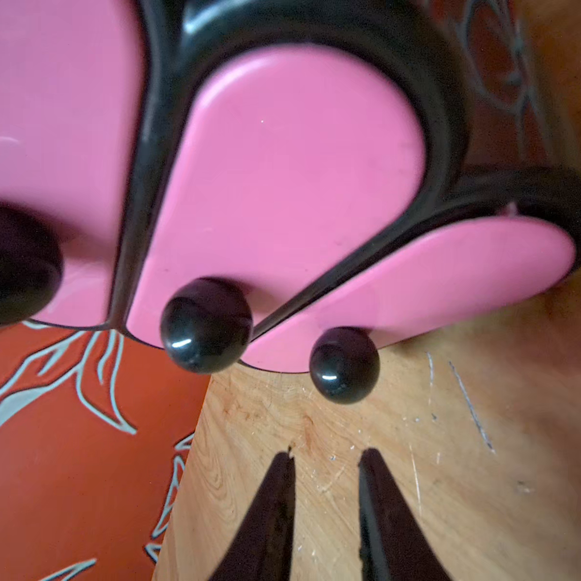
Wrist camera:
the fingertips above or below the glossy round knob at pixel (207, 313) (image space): below
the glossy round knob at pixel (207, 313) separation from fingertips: 0.06 meters
